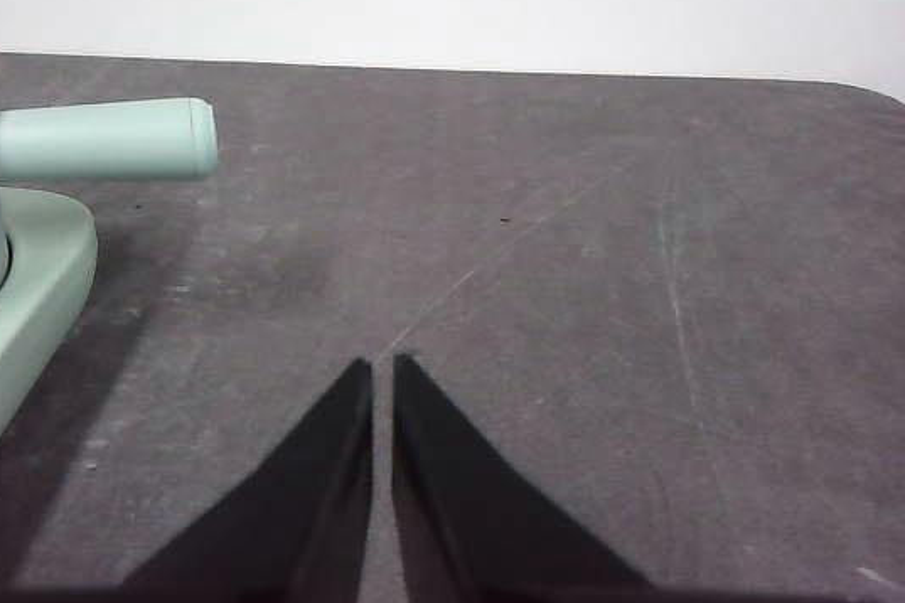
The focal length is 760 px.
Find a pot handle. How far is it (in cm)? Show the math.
Location: (135, 137)
Edges: (96, 105), (98, 177)
Span in pixels = sqrt((98 - 96)^2 + (177 - 105)^2) = 72 px
Physical span ≈ 2.7 cm
Depth = focal length * physical span / span in pixels = 760 * 2.7 / 72 = 28.5 cm
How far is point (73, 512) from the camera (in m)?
0.270
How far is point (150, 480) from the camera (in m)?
0.283
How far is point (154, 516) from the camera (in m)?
0.269
